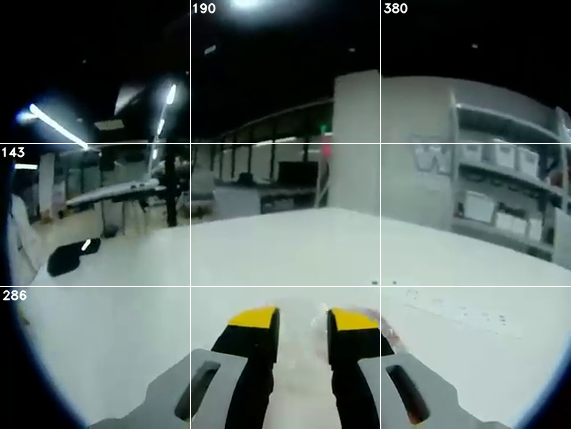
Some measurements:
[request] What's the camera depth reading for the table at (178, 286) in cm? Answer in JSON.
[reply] {"result_cm": 20.8}
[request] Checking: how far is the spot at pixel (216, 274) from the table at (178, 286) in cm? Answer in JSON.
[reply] {"result_cm": 6.2}
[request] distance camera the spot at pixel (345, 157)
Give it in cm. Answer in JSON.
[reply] {"result_cm": 237.5}
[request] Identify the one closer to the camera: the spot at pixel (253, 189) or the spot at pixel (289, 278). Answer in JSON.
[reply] {"result": "spot at pixel (289, 278)"}
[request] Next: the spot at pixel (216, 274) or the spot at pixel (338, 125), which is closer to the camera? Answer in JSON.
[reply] {"result": "spot at pixel (216, 274)"}
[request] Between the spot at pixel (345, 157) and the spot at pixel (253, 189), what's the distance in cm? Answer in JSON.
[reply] {"result_cm": 127.5}
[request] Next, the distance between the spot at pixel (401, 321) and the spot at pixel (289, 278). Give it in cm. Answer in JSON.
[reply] {"result_cm": 16.7}
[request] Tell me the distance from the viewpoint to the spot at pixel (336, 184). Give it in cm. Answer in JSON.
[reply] {"result_cm": 251.8}
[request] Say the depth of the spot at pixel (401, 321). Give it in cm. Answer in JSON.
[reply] {"result_cm": 17.4}
